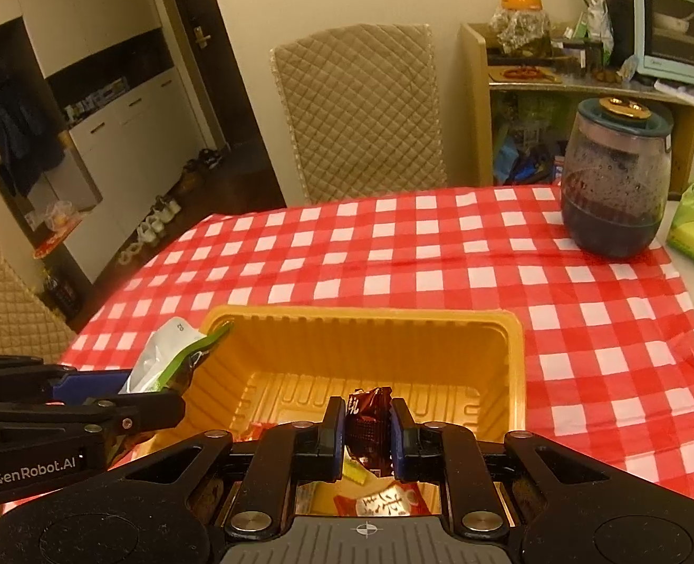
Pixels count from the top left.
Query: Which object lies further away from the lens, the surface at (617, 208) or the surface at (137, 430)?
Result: The surface at (617, 208)
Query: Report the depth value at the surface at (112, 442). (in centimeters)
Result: 12.3 cm
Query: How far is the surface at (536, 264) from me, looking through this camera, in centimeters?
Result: 38.8 cm
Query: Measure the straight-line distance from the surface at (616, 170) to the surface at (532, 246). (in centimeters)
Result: 13.5 cm
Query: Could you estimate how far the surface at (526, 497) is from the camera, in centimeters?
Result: 6.5 cm
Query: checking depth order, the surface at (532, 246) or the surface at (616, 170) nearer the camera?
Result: The surface at (616, 170)
